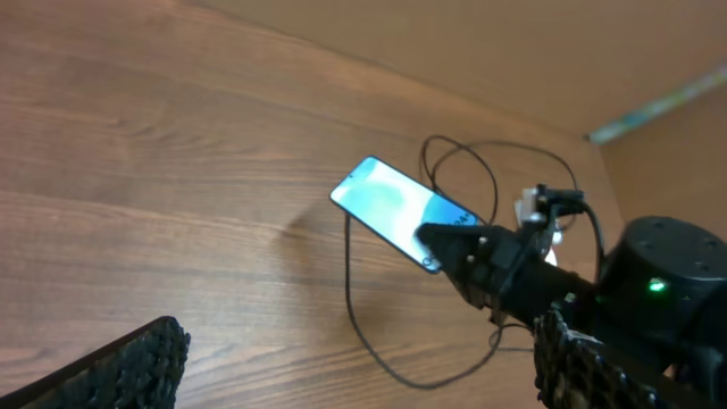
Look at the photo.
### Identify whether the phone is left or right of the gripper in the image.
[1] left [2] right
2

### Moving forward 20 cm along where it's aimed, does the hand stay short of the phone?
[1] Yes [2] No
1

